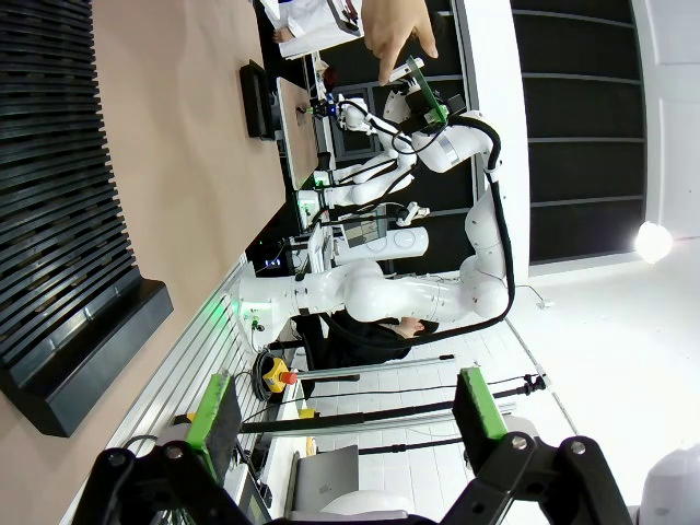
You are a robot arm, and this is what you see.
What's the distance from my viewpoint to pixel x=354, y=451, in millimeters?
1099 millimeters.
How much farther from the camera is pixel x=462, y=69 than pixel x=617, y=358, in millimeters?
1063 millimeters.
camera to pixel x=270, y=410 distance pls
(in millimeters)
1093 millimeters.
From this vantage point, how far off is pixel x=54, y=408, in millimeters?
171 millimeters.
What is the distance between the camera and pixel x=101, y=448, in millimeters?
253 millimeters.
what depth is pixel x=529, y=71 at
(in millimeters)
4272 millimeters.
how far apart pixel x=617, y=358 and pixel x=462, y=69
(in millimeters)
3800 millimeters.
